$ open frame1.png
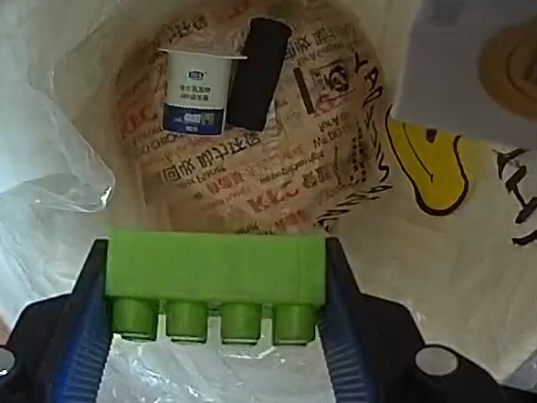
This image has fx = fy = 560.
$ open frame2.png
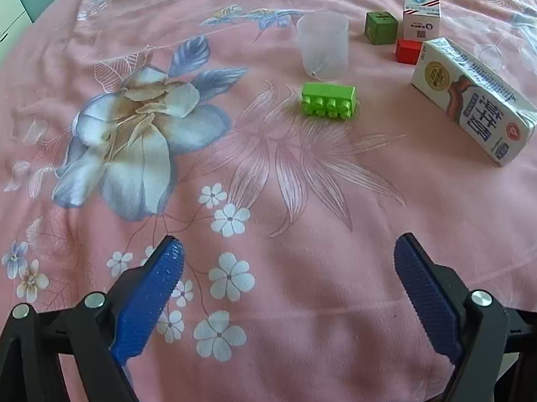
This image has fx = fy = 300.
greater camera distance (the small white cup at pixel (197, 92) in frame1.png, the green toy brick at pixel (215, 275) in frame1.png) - The small white cup.
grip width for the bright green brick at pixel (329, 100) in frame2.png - 3.0 cm.
